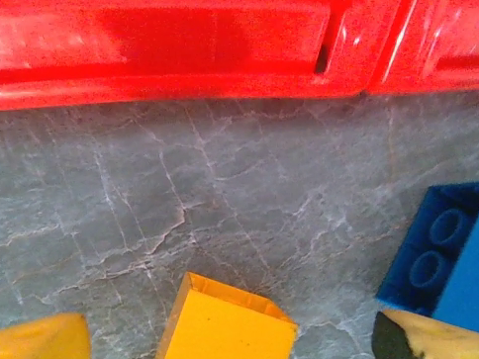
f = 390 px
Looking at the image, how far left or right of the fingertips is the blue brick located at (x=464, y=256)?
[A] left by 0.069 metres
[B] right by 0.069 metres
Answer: B
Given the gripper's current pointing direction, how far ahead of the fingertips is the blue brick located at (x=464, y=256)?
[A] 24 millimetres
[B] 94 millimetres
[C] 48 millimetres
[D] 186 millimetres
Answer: A
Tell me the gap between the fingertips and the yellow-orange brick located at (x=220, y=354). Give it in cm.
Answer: 1.3 centimetres
